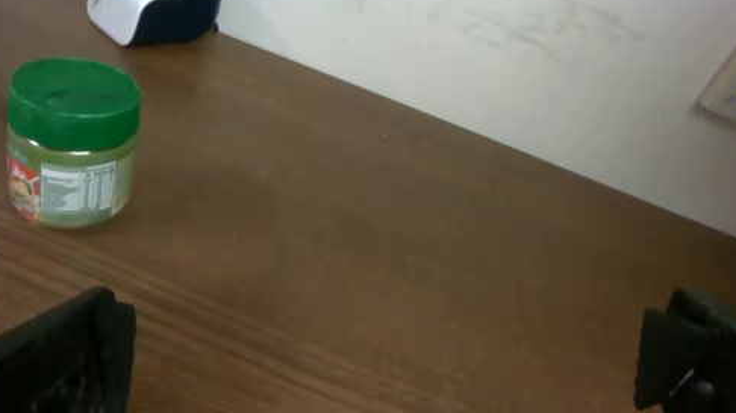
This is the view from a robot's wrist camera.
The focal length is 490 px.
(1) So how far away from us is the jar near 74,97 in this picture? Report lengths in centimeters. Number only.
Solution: 26.6
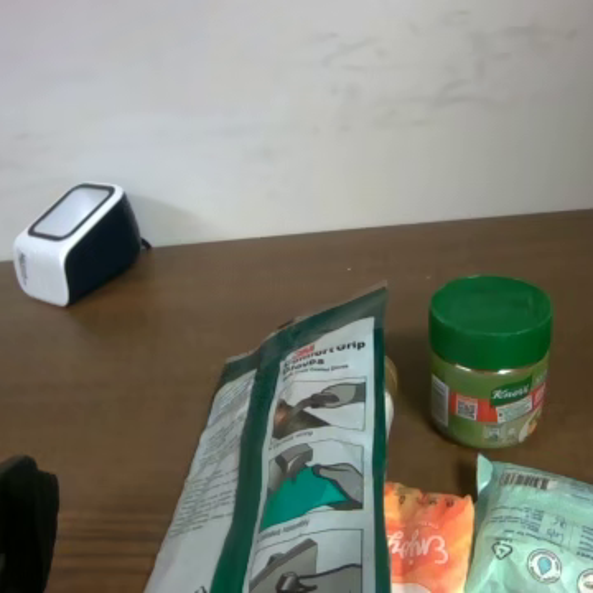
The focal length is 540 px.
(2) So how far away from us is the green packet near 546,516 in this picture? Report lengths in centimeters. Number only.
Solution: 23.1
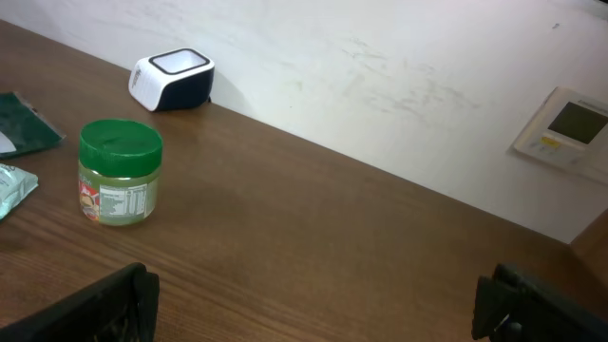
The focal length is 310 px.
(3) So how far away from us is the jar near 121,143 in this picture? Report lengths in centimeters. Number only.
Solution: 26.7
